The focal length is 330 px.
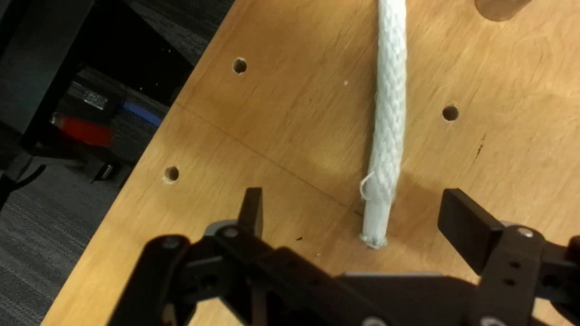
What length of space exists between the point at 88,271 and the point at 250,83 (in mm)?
160

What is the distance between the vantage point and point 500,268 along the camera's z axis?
0.294 ft

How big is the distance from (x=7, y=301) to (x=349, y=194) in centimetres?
127.6

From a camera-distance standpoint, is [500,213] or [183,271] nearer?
[183,271]

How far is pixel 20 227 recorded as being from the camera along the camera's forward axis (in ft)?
3.351

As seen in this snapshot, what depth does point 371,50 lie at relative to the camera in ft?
0.668

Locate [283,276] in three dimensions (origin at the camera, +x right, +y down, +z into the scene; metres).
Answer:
(-0.002, 0.029, 0.086)

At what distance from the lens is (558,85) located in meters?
0.194

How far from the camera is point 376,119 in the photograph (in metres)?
0.198

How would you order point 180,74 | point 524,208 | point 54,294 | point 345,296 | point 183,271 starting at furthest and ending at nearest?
point 54,294, point 180,74, point 524,208, point 183,271, point 345,296

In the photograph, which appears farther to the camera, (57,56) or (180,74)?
(180,74)

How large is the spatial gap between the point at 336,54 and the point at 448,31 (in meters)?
0.068

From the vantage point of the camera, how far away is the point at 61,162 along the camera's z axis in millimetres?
258

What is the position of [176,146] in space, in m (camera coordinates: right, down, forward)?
(-0.074, -0.011, 0.212)

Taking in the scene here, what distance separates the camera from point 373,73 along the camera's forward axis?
20.3 cm

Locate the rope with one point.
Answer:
[391,91]

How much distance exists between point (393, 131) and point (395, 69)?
37 millimetres

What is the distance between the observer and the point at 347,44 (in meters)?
0.205
